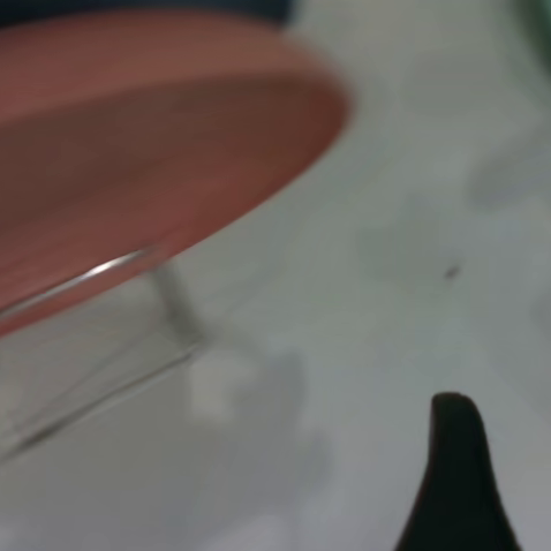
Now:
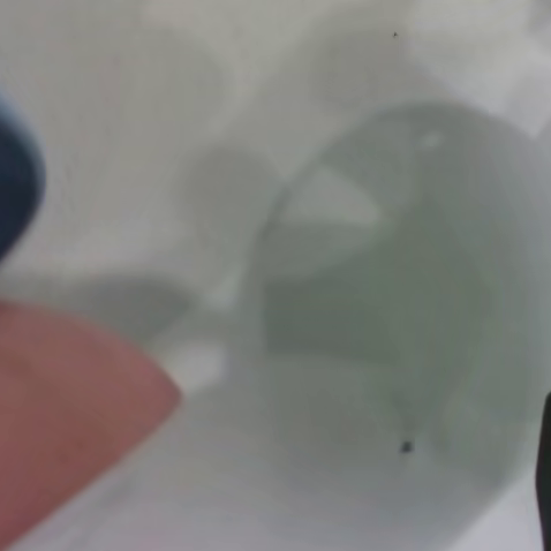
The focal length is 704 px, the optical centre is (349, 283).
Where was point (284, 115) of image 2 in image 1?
[380, 53]
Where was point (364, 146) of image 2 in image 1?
[434, 76]
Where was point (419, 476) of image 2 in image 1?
[467, 301]
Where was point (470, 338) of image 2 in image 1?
[506, 212]
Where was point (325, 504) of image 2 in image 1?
[403, 310]
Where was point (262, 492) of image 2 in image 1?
[363, 297]
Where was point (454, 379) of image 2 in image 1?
[494, 239]
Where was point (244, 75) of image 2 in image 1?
[355, 26]
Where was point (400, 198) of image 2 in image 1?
[458, 112]
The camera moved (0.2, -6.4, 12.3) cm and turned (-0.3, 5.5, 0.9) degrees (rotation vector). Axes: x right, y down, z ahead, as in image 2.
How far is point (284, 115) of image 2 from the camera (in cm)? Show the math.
Same point in image 1: (380, 53)
Lens distortion: small
Corrected for the turn = (380, 53) rotated by (0.3, -5.5, -0.9) degrees = (309, 49)
Shift in y = 49 - 115 = -66 px
Pixels from centre = 49 - 283 = -234 px
Depth = (focal length * move down - pixels from centre * move ahead) / shift = (704 * (-6.4) - (-234) * 12.3) / (-66) = (-4505.6 - (-2878.2)) / (-66) = -1627.4 / (-66) = 24.7 cm
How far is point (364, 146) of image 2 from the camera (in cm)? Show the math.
Same point in image 1: (434, 76)
Lens distortion: small
Corrected for the turn = (434, 76) rotated by (0.3, -5.5, -0.9) degrees = (363, 73)
Shift in y = 73 - 146 = -73 px
Pixels from centre = 73 - 283 = -210 px
Depth = (focal length * move down - pixels from centre * move ahead) / shift = (704 * (-6.4) - (-210) * 12.3) / (-73) = (-4505.6 - (-2583)) / (-73) = -1922.6 / (-73) = 26.3 cm
